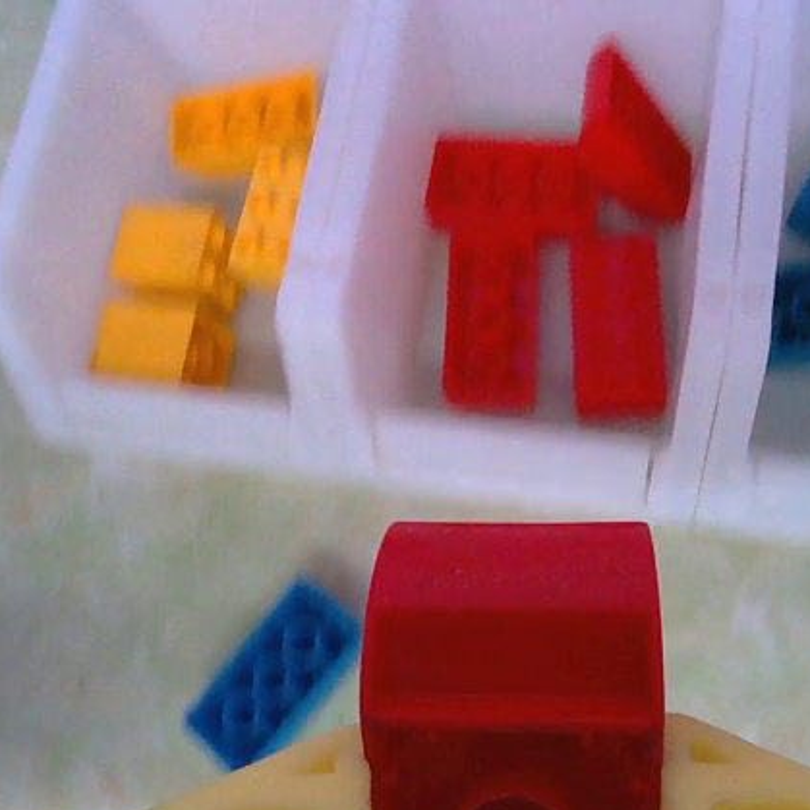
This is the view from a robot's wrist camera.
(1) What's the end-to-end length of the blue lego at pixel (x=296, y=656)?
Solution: 6.6 cm.
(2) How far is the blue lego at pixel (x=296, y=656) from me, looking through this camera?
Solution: 26.0 cm.
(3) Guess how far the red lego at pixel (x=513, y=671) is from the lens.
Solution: 7.0 cm.
